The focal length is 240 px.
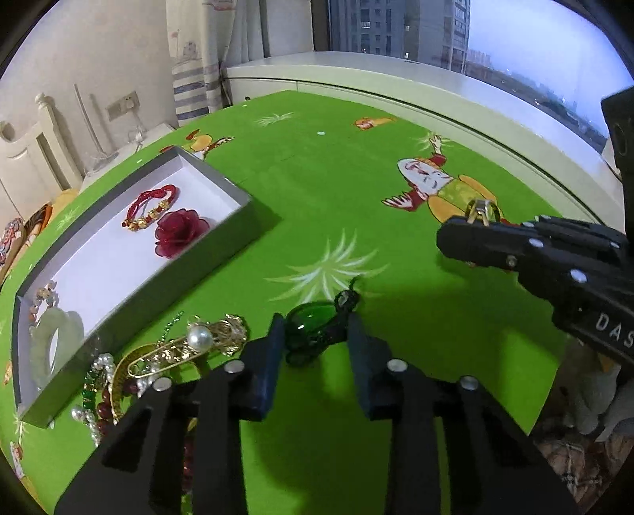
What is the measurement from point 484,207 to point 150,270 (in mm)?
219

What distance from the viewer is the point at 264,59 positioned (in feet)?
1.975

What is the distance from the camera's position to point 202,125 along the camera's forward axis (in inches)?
13.56

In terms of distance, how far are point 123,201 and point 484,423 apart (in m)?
0.328

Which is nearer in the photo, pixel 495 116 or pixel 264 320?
pixel 264 320

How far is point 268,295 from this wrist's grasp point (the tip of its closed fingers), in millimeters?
34

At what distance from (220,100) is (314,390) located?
34.75 inches

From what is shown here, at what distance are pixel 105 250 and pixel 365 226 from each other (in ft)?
0.792

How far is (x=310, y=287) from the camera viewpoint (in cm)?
14.5

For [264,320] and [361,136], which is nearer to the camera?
[264,320]

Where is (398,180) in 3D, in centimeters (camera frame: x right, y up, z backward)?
(7.5, 7.3, -20.6)

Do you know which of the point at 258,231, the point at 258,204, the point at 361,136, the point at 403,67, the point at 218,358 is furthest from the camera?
the point at 403,67

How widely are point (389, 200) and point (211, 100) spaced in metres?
0.782

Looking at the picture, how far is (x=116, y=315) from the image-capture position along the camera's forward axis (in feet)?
0.347

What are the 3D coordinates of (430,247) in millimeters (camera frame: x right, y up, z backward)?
(80, 9, -158)

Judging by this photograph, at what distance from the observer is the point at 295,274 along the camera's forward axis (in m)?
0.151

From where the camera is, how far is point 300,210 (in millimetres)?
186

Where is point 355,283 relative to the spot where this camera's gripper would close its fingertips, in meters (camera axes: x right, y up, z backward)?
(0.024, 0.021, -0.014)

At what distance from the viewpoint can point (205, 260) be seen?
14.3 centimetres

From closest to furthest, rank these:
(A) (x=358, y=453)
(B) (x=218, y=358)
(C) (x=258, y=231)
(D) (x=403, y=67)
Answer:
(A) (x=358, y=453) → (B) (x=218, y=358) → (C) (x=258, y=231) → (D) (x=403, y=67)

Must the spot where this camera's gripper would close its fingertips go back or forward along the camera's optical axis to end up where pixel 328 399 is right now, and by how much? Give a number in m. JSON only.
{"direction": "back", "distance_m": 0.024}

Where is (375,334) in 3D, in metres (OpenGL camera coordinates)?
(0.032, -0.040, -0.125)

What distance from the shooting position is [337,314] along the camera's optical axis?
0.119 m

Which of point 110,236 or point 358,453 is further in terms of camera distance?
point 110,236

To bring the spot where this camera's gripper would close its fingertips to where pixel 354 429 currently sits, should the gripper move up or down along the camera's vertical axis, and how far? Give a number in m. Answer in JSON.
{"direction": "down", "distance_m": 0.046}

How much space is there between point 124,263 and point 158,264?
0.143ft

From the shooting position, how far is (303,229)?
174 mm
